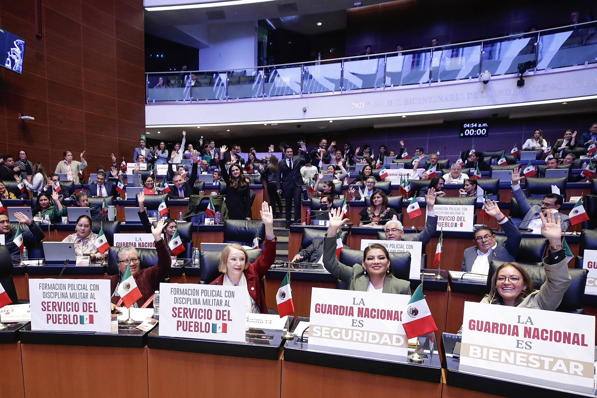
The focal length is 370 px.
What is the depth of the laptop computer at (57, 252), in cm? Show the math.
Endpoints: (43, 252), (75, 252)
True size ≈ 33.8 cm
Size in the image = 75 - 43 = 32 px
Distance from the camera = focal length * true size / size in the image = 370 * 33.8 / 32 = 390.8 cm
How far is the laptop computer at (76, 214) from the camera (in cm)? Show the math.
Endpoints: (67, 215), (90, 215)
True size ≈ 36.4 cm
Size in the image = 90 - 67 = 23 px
Distance from the camera = focal length * true size / size in the image = 370 * 36.4 / 23 = 585.6 cm
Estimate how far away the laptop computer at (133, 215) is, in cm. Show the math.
Endpoints: (132, 206), (132, 223)
True size ≈ 25.5 cm
Size in the image = 223 - 206 = 17 px
Distance from the camera = focal length * true size / size in the image = 370 * 25.5 / 17 = 555.0 cm
